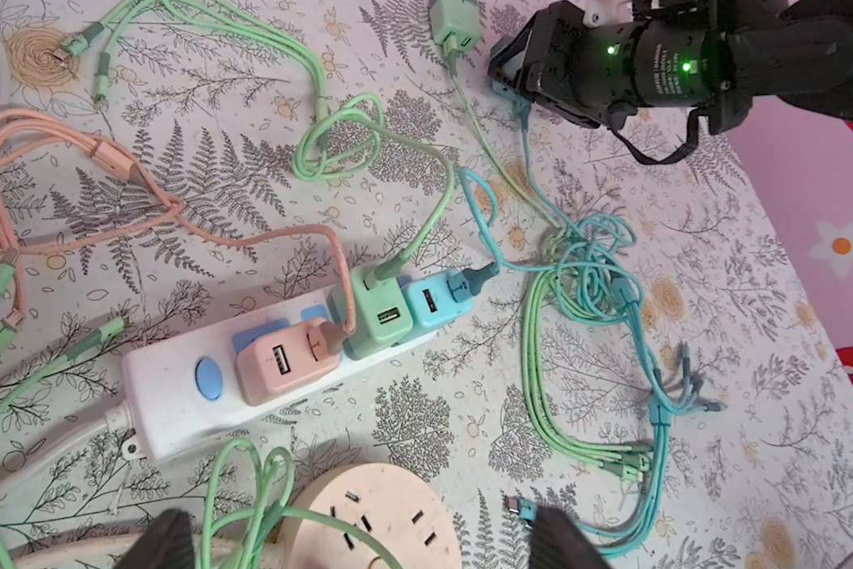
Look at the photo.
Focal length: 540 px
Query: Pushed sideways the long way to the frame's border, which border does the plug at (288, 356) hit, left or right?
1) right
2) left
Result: 1
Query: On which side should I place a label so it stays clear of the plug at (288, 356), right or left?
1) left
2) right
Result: 2
